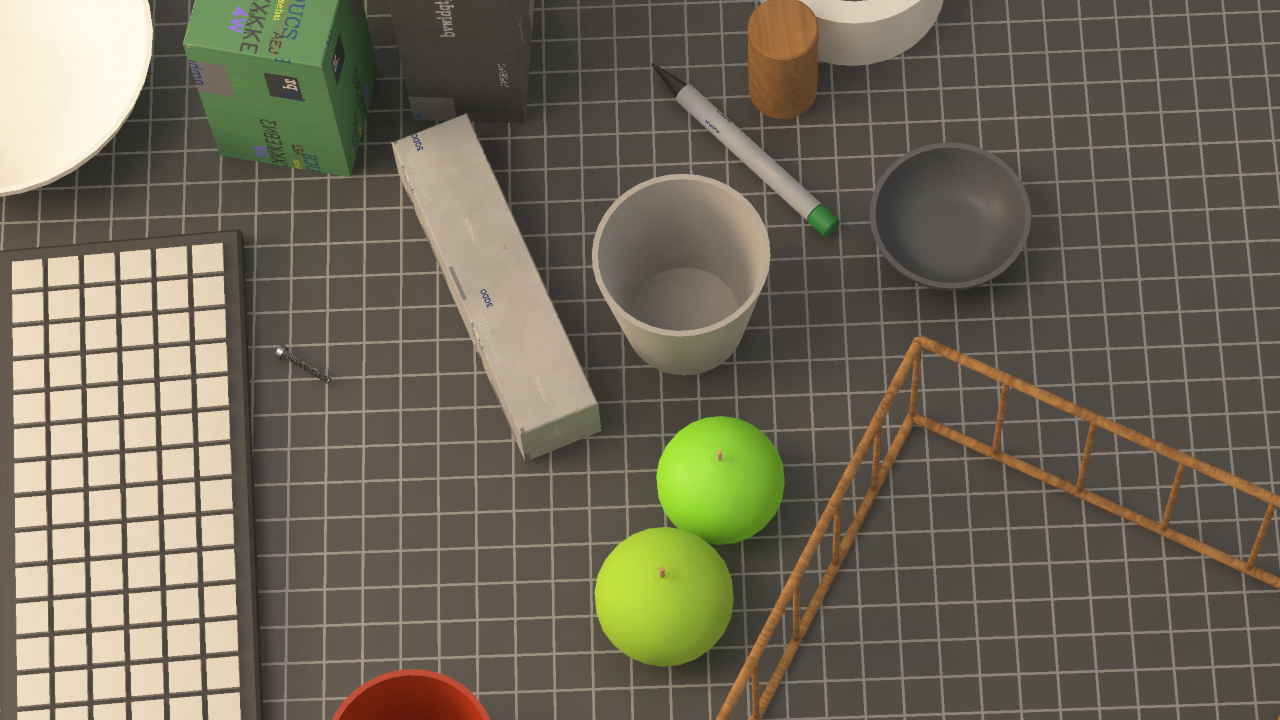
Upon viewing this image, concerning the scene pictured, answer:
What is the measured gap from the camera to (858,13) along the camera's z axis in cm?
183.2

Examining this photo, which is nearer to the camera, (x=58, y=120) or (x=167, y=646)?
(x=167, y=646)

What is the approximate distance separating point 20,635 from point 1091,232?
592mm

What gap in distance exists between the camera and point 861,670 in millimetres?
1743

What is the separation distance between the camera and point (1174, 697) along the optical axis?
173.2 centimetres

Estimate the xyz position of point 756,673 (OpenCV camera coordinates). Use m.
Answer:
(0.056, 0.149, 1.660)

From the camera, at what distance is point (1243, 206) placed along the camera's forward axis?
1834 millimetres

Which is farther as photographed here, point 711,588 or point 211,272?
point 211,272

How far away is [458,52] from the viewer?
1796 mm

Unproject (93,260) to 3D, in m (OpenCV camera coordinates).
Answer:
(-0.287, -0.052, 1.827)

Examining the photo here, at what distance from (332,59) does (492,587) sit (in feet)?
0.92

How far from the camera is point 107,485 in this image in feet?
5.84

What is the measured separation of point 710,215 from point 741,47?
13.9cm

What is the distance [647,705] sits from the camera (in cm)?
174.0

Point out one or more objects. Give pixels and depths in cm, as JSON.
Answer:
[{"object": "marker", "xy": [751, 154], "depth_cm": 184.3}, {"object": "bolt", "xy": [300, 363], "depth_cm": 181.3}]

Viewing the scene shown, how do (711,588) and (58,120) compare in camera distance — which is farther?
(58,120)

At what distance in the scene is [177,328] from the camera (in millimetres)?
1811

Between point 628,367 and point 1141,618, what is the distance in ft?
0.96
